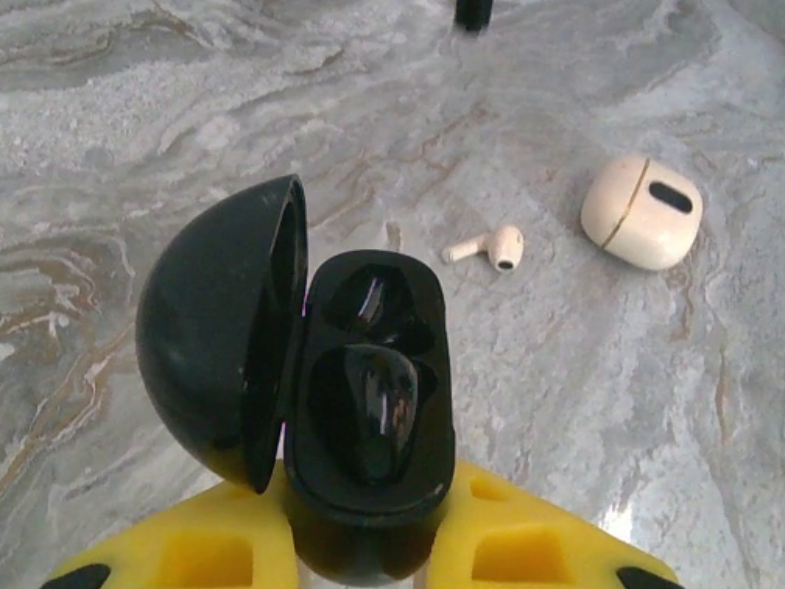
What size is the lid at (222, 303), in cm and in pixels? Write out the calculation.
Actual size ~ 3.5 cm
Endpoints: (195, 455), (242, 192)
Size in the image = sqrt((242 - 195)**2 + (455 - 192)**2) = 267 px
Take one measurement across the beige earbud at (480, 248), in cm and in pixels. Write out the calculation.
Actual size ~ 2.9 cm
Endpoints: (446, 248), (522, 248)
Size in the image = 522 - 446 = 76 px
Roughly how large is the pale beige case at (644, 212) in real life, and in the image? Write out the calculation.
Actual size ~ 4.4 cm
Endpoints: (592, 186), (694, 237)
Size in the image = sqrt((694 - 592)**2 + (237 - 186)**2) = 114 px
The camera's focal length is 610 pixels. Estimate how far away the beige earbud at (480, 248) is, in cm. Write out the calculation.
Depth = focal length * actual size / size in the image = 610 * 2.9 / 76 = 23.3 cm
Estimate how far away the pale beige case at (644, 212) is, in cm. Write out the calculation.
Depth = focal length * actual size / size in the image = 610 * 4.4 / 114 = 23.5 cm
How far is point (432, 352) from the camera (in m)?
0.081
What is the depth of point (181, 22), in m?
0.313
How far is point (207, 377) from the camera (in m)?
0.065
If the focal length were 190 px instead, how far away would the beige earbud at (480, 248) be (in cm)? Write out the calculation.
Depth = focal length * actual size / size in the image = 190 * 2.9 / 76 = 7.2 cm
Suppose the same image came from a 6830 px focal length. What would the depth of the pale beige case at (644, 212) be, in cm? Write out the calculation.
Depth = focal length * actual size / size in the image = 6830 * 4.4 / 114 = 263.6 cm
